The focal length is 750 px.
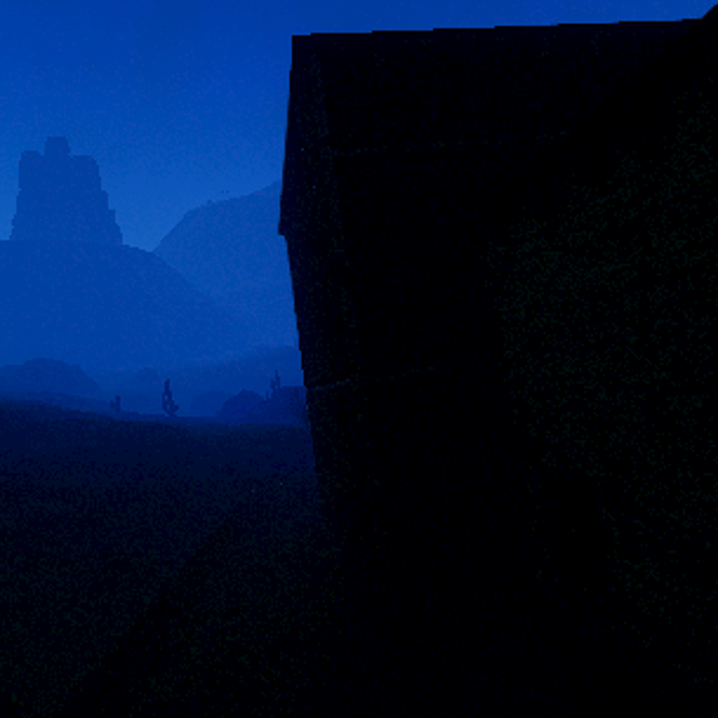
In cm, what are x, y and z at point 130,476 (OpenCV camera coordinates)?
(-1201, 602, 4438)

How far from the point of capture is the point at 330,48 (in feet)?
43.3

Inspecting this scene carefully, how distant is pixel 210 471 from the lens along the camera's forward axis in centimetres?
4332

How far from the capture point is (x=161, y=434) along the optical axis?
2194 inches

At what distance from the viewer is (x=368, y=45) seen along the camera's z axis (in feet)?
43.5

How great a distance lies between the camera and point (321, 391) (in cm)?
2122

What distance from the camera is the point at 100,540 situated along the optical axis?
92.8 ft

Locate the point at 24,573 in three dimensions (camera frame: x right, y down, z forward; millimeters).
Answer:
(-9262, 5859, 23984)

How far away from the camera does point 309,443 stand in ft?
185

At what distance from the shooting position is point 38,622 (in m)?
20.7

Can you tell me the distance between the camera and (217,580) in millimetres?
23874

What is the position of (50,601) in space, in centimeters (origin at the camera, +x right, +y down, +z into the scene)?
(-787, 615, 2215)
